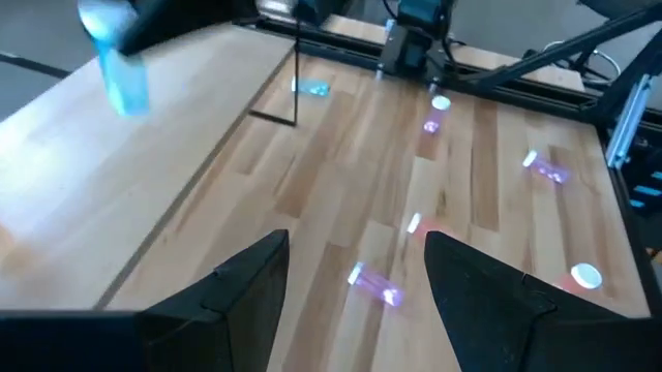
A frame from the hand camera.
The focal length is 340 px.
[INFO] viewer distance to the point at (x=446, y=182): 51cm.
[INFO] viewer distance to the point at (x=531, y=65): 58cm.
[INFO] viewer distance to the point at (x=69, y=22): 225cm.
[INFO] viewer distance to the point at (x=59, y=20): 225cm.
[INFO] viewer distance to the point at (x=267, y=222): 44cm.
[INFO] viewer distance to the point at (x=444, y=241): 10cm.
